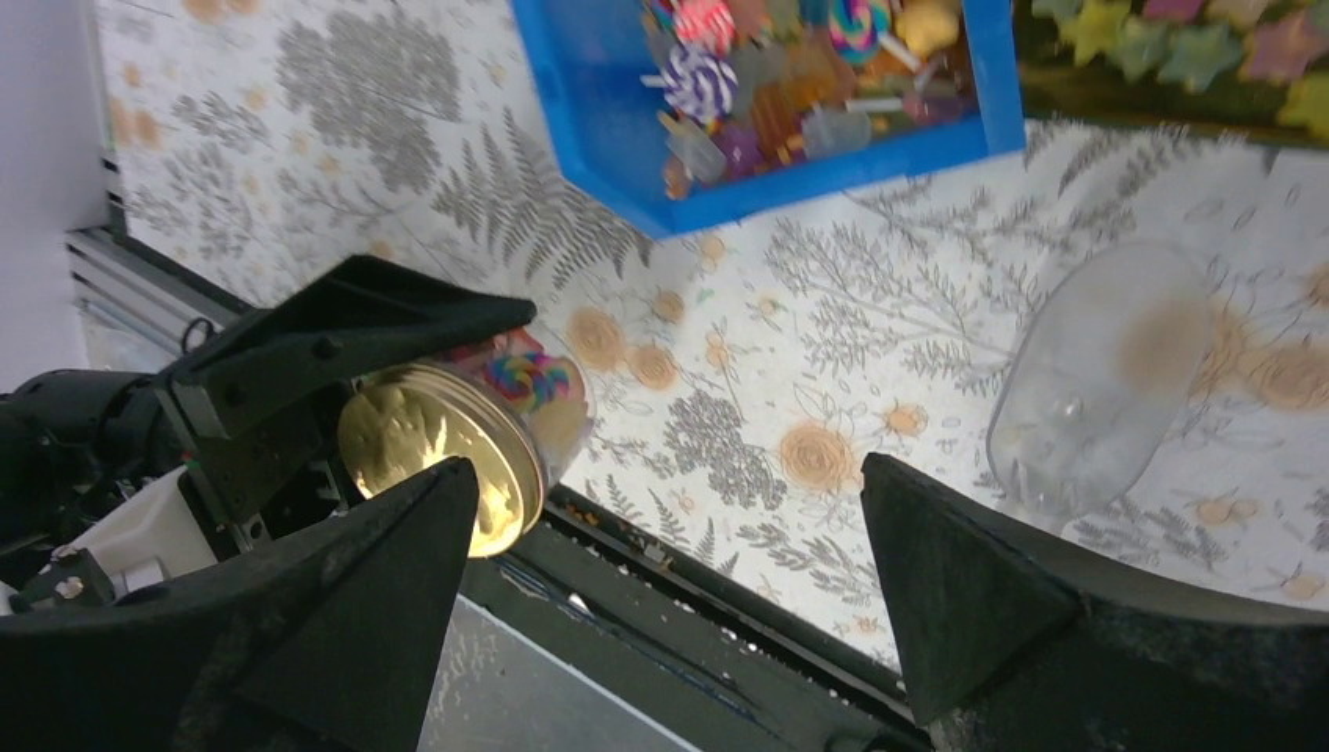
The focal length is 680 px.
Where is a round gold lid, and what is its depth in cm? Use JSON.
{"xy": [422, 419], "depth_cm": 24.2}
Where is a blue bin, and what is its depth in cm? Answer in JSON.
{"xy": [583, 35], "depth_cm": 25.2}
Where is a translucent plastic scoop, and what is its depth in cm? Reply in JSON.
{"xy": [1115, 345], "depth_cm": 29.2}
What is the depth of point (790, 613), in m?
0.431
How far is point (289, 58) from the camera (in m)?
0.439
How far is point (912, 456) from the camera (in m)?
0.351
